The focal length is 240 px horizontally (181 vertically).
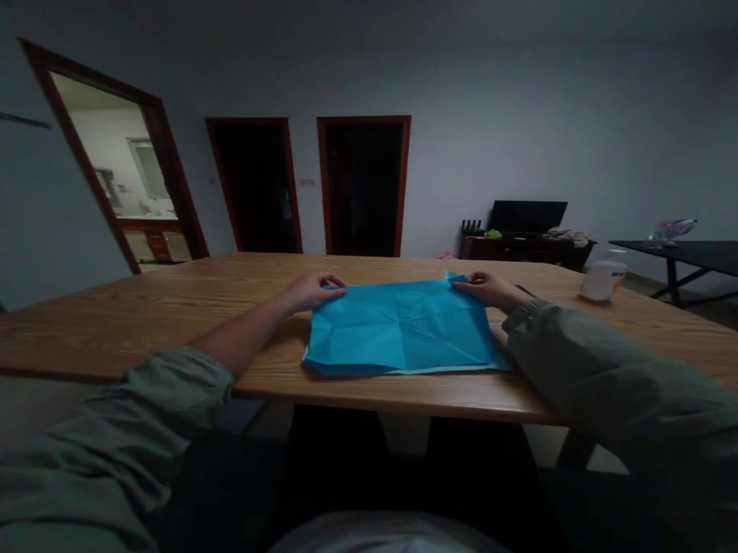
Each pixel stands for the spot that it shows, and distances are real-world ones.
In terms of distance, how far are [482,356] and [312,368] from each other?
234 mm

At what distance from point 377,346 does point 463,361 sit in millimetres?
122

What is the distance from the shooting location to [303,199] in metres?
2.55

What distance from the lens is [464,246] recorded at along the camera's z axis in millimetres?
2377

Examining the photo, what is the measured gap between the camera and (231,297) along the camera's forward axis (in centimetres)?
56.7

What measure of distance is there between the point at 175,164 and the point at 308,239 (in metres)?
1.35

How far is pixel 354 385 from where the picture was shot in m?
0.29

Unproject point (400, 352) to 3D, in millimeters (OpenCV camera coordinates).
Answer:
(46, 144, 347)

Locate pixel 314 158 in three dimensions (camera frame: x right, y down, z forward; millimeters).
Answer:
(-534, -1538, 2332)

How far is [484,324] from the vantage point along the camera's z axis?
36.9 centimetres

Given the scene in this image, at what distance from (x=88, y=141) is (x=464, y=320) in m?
3.72

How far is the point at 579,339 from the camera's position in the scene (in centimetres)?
25.4

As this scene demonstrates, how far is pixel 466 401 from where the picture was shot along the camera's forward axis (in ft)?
0.89

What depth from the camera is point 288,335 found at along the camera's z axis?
40.7 cm

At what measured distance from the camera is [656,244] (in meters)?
1.34

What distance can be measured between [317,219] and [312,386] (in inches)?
100.57

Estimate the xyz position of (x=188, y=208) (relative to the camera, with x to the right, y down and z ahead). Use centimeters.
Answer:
(-164.5, -82.7, 221.5)
